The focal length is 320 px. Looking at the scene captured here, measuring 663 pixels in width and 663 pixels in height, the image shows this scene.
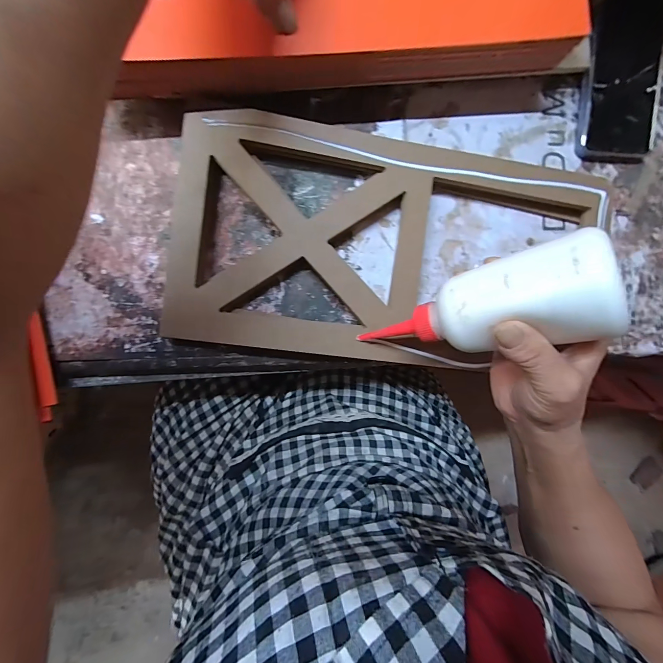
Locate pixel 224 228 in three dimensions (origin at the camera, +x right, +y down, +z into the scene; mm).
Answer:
(-95, -92, 287)

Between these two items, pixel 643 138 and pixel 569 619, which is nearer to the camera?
pixel 569 619

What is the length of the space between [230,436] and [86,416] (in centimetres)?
76.2

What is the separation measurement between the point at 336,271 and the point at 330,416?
0.15 m

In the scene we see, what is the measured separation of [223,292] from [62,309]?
0.448ft

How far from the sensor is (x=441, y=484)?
0.30 m

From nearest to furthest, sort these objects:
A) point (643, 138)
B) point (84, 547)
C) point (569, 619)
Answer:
point (569, 619)
point (643, 138)
point (84, 547)

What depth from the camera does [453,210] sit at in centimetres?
31.5

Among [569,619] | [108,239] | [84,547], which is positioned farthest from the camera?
[84,547]

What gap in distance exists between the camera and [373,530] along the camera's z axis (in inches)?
8.23

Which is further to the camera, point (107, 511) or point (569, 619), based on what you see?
point (107, 511)

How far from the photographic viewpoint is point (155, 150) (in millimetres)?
277

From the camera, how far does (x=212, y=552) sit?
28.8cm

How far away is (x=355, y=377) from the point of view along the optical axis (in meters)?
0.39

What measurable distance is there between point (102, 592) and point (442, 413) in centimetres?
115.8

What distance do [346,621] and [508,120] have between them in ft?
1.37

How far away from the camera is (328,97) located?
0.30 metres

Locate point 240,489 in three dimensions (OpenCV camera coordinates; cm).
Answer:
(-8.6, 15.0, 30.8)

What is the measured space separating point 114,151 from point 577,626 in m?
0.43

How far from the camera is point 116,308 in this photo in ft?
0.91

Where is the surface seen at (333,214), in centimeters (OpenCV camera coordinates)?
(0.2, -10.0, 27.8)

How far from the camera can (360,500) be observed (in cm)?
25.8
